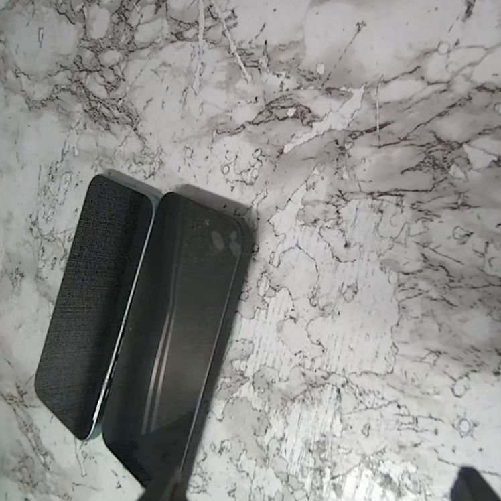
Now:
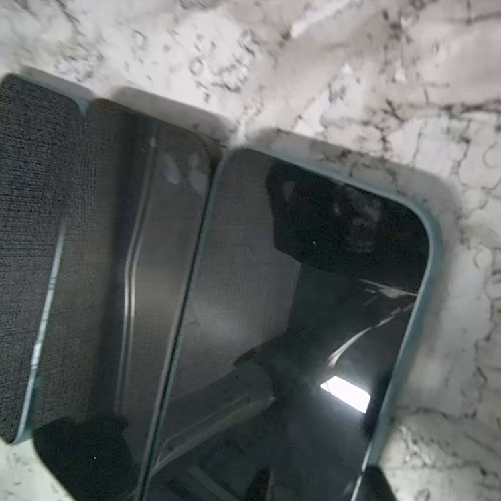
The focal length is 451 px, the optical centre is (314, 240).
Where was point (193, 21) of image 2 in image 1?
[223, 142]
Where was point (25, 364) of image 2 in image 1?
[99, 379]
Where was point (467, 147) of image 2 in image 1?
[382, 215]
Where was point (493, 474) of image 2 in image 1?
[404, 406]
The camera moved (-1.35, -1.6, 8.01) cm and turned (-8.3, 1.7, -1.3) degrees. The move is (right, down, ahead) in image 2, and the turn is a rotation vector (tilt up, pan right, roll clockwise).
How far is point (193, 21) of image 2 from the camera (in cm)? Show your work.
Same point in image 1: (223, 142)
Lens distortion: small, but non-square pixels can throw off triangulation
Depth ≈ 15.5 cm
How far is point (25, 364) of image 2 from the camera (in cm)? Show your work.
Same point in image 1: (99, 379)
Lens distortion: small, but non-square pixels can throw off triangulation
Depth ≈ 19.4 cm
